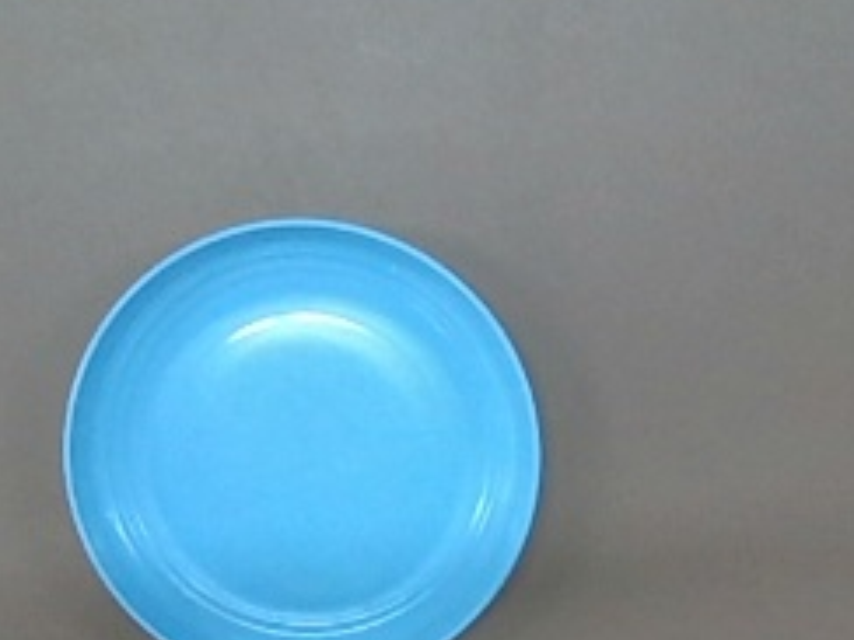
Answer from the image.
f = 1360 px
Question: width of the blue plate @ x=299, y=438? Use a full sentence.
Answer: In reality, the blue plate @ x=299, y=438 is 19.7 centimeters wide.

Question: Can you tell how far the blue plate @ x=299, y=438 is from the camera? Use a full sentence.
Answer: In camera coordinates, the blue plate @ x=299, y=438 has a depth of 58.1 centimeters.

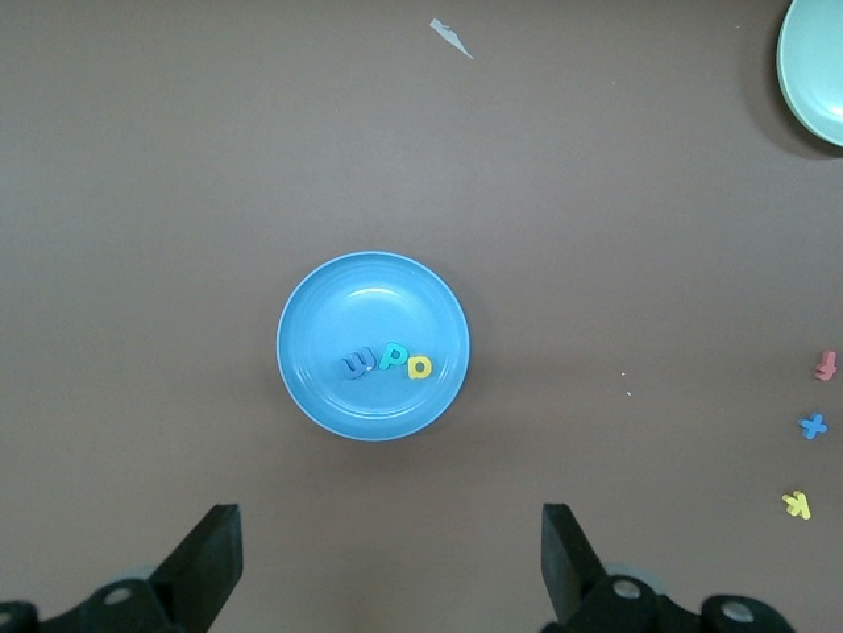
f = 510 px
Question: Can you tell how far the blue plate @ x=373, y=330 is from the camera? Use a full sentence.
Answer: In camera coordinates, the blue plate @ x=373, y=330 has a depth of 54.1 centimeters.

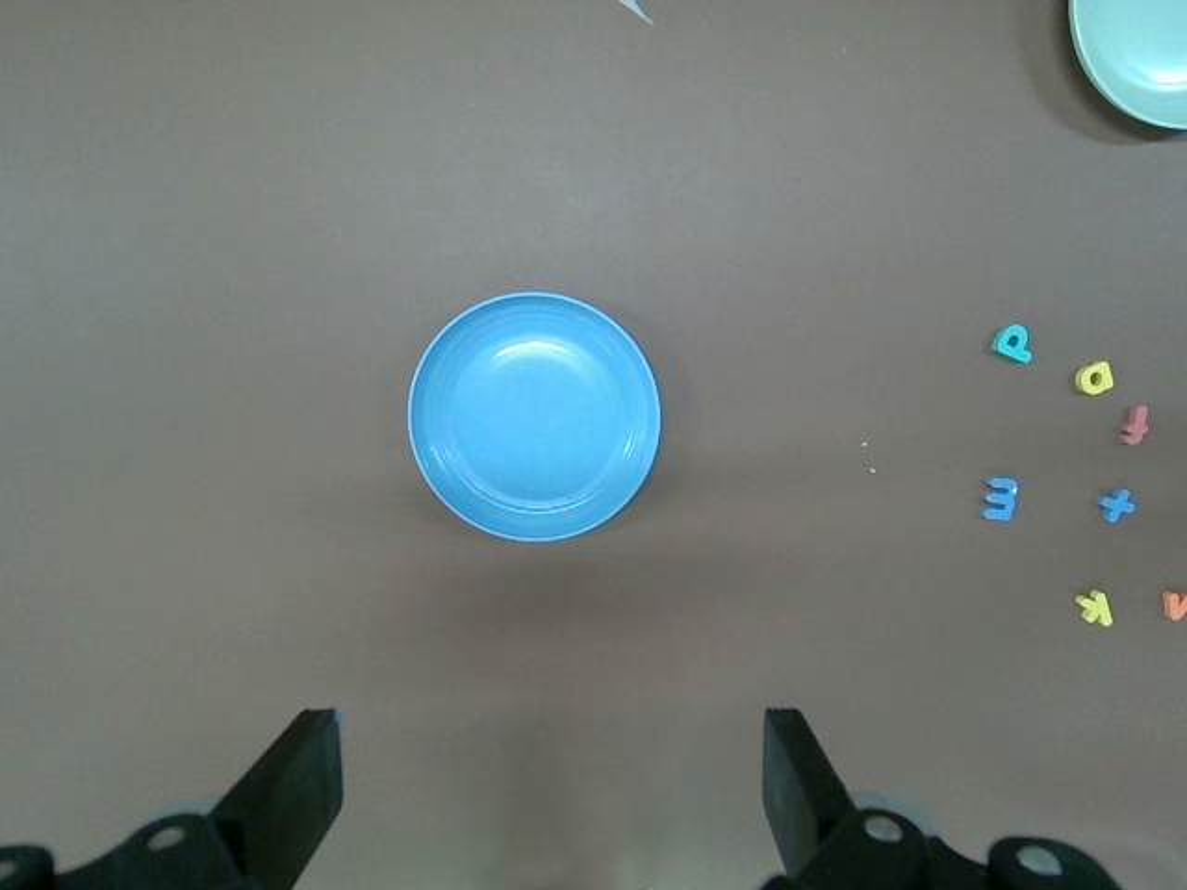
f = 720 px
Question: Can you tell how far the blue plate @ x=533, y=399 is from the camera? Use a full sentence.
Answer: In camera coordinates, the blue plate @ x=533, y=399 has a depth of 58.0 centimeters.

